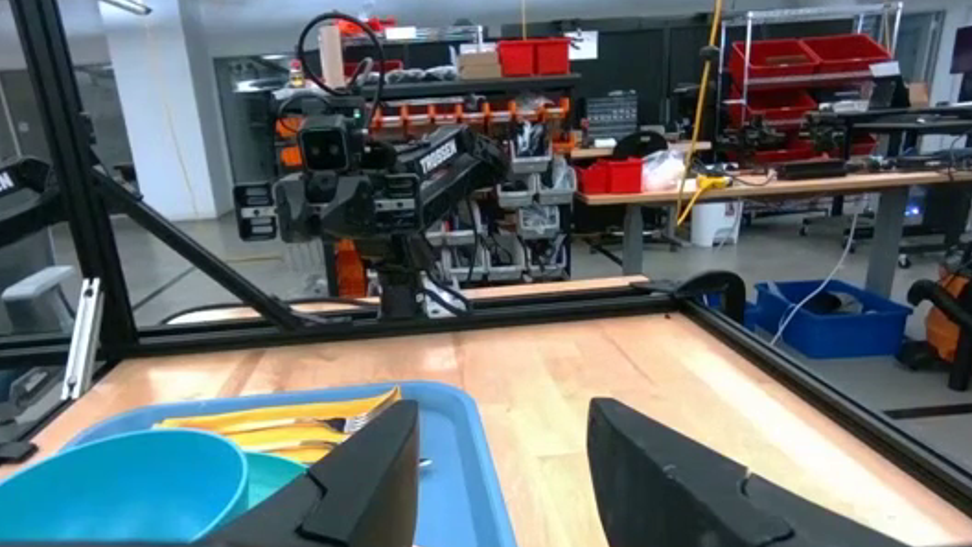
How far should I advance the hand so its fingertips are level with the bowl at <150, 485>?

21.7 cm

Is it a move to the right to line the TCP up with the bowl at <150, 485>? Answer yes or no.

no

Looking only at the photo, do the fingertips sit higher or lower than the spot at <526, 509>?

higher

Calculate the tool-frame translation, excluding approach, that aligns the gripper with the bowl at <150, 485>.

left 19.9 cm and down 17.4 cm

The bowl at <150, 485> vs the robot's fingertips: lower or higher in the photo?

lower

